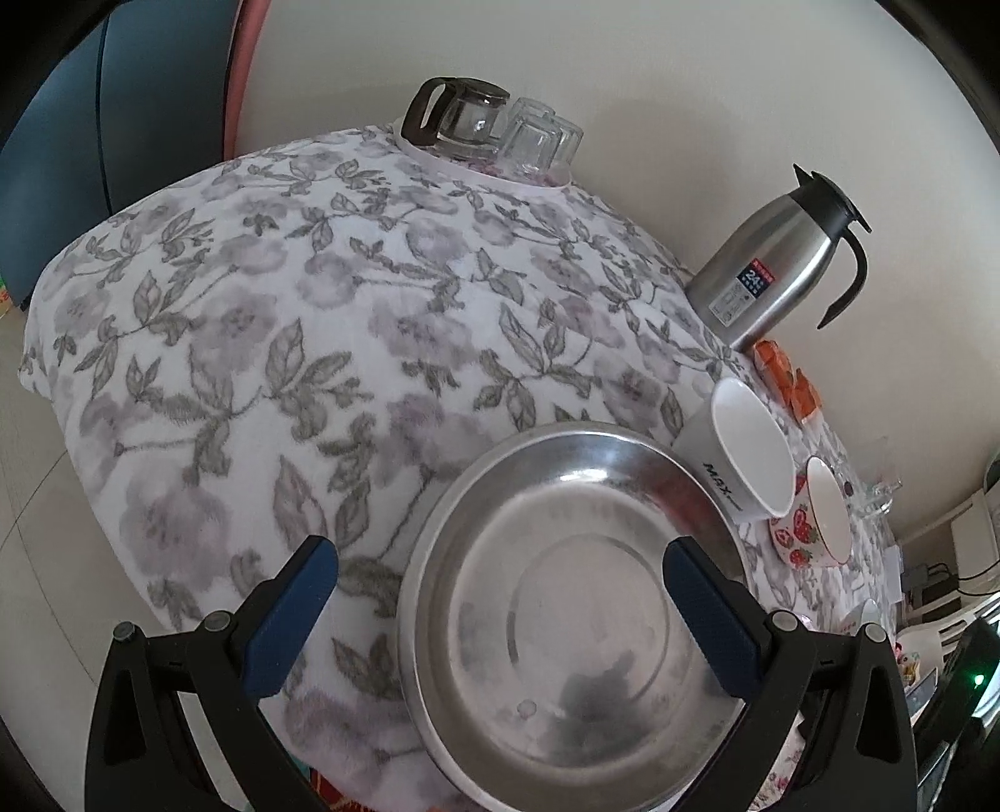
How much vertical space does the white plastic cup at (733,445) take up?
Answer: Approx. 0.063 m.
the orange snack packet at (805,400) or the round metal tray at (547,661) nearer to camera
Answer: The round metal tray.
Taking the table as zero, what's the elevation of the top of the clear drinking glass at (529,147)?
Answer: Approx. 0.091 m.
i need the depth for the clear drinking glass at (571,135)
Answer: Approx. 0.414 m.
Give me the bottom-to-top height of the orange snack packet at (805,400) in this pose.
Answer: Approx. 0.042 m.
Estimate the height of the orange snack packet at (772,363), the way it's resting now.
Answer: Approx. 0.040 m.
